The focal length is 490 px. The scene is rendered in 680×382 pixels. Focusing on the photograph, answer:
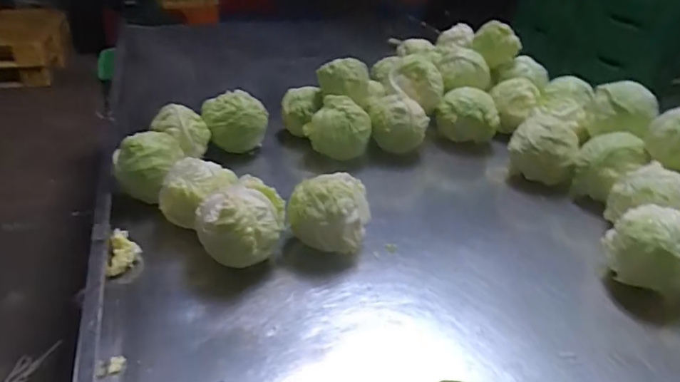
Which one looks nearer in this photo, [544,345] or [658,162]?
[544,345]

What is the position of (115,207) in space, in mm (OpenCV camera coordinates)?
(-346, 25, 764)

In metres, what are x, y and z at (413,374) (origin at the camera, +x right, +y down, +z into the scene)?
(0.081, 0.204, 0.551)

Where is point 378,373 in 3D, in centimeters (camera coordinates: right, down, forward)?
(4.2, 20.1, 54.7)

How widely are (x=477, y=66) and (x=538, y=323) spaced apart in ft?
1.93

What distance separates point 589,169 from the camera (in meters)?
0.81

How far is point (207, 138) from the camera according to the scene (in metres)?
0.88

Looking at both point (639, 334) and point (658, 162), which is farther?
point (658, 162)

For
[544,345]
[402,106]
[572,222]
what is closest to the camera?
[544,345]

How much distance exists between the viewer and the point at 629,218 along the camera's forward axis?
0.64 metres

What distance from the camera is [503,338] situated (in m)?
0.59

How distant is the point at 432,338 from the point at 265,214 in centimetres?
25.1

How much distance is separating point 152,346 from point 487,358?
0.38 metres

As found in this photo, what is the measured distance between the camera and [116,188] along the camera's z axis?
29.72 inches

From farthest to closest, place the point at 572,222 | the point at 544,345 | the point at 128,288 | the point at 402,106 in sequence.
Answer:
the point at 402,106, the point at 572,222, the point at 128,288, the point at 544,345

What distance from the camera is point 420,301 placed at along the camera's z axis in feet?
2.09

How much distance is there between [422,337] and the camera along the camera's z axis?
1.926 ft

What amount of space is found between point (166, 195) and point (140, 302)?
5.75 inches

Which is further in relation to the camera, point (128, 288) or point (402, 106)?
point (402, 106)

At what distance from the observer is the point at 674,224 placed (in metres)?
0.60

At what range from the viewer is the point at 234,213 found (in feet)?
1.94

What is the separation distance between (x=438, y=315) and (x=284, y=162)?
0.44m

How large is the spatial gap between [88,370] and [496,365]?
433 mm
